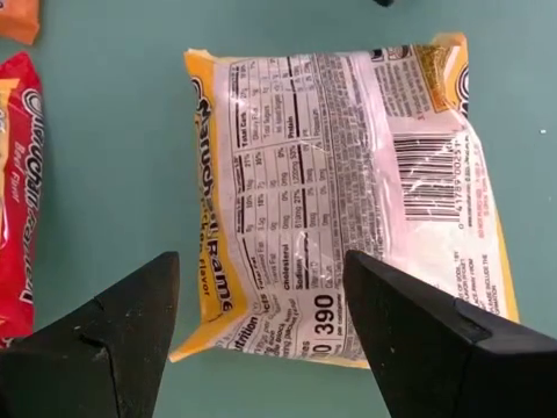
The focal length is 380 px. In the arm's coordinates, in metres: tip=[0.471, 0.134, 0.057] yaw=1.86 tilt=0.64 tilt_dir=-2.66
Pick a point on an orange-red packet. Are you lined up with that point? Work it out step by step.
Orange-red packet: pixel (2, 17)
Where the gripper would land if lowered vertically: (273, 278)
Gap right in the image ≈ -0.126 m
Gap up in the image ≈ 0.123 m
Image right, in the arm's axes = (cos(yaw), sin(yaw)) = (cos(1.86), sin(1.86)) = (-0.285, 0.958)
Image up, in the arm's axes = (-sin(yaw), cos(yaw)) = (-0.958, -0.285)
Move = gap right × image right + gap up × image up = -0.126 × (-0.285, 0.958) + 0.123 × (-0.958, -0.285) = (-0.082, -0.156) m
Target = tip + move = (0.471, 0.134) + (-0.082, -0.156) = (0.389, -0.022) m
Length of the move = √((-0.082)² + (-0.156)²) = 0.176 m
Lined up (within 0.02 m)? 0.176 ≥ 0.02, so no
